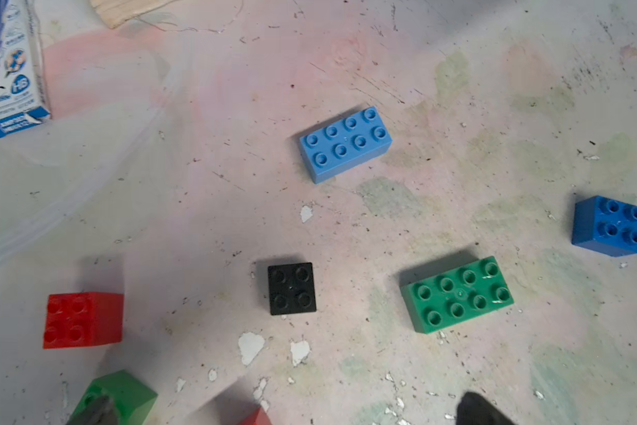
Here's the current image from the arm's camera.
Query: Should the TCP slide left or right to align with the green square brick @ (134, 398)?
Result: Left for the green square brick @ (134, 398).
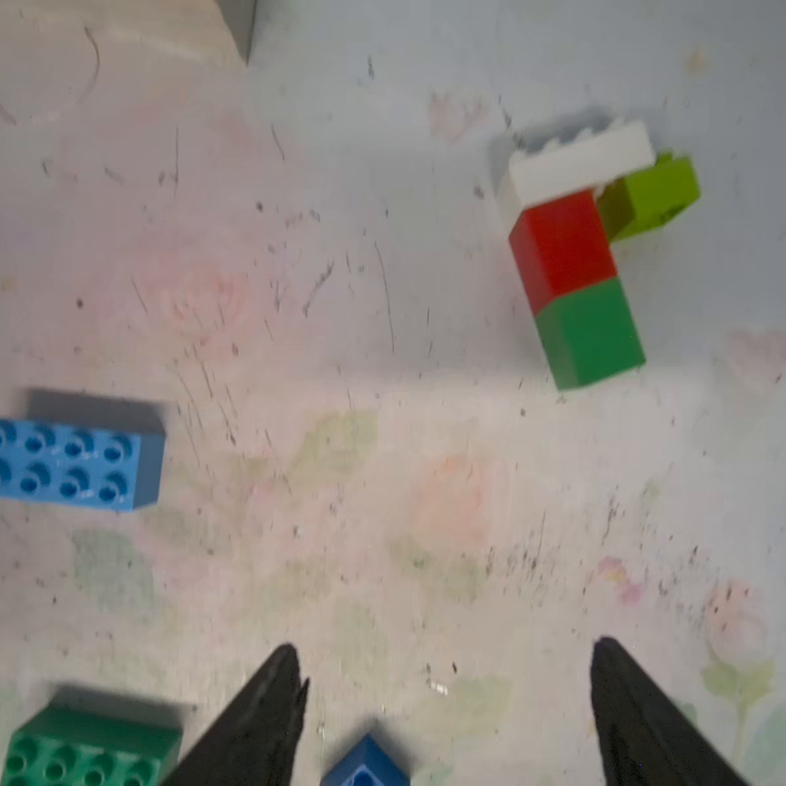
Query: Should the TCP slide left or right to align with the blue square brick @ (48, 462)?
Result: Left for the blue square brick @ (48, 462).
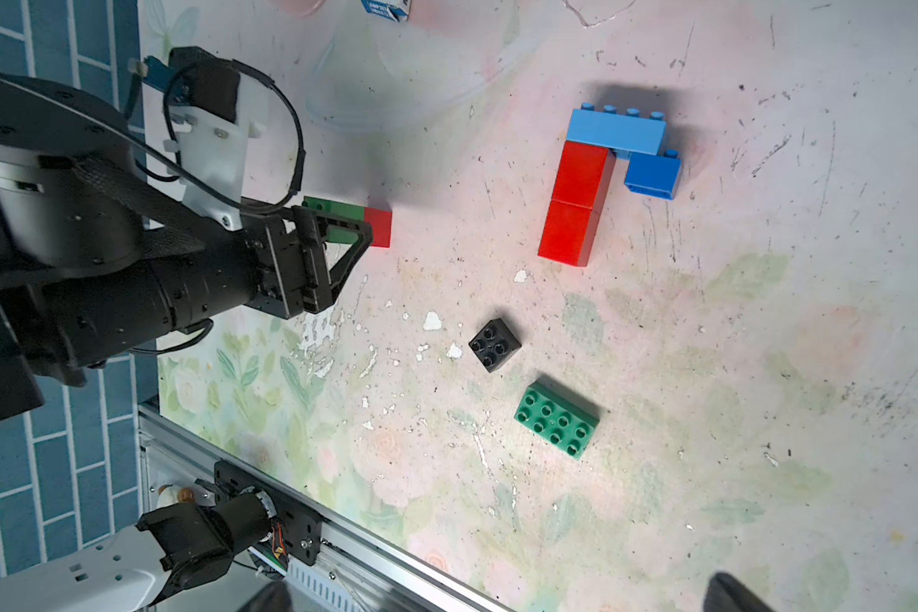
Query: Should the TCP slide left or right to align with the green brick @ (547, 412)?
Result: Right for the green brick @ (547, 412).
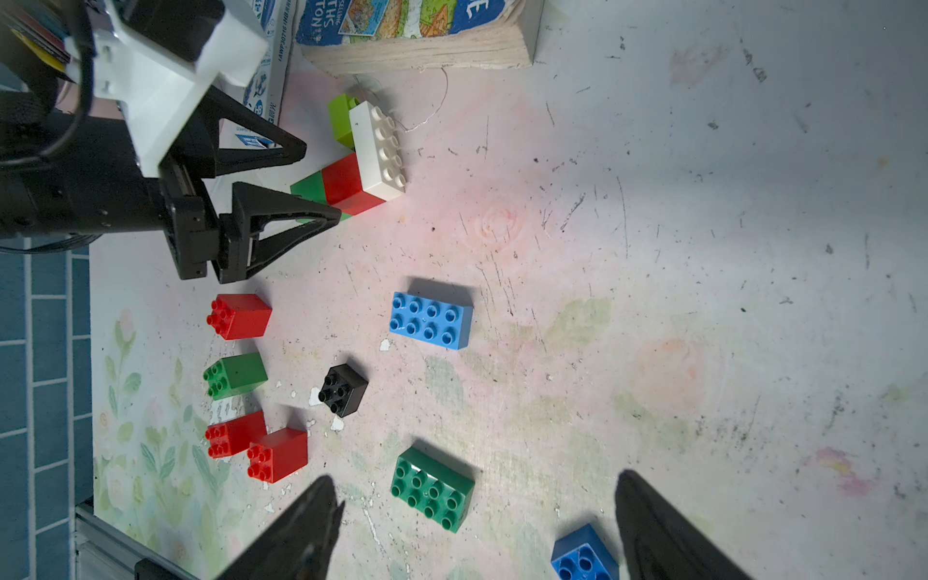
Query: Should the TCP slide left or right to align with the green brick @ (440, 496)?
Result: Left for the green brick @ (440, 496).
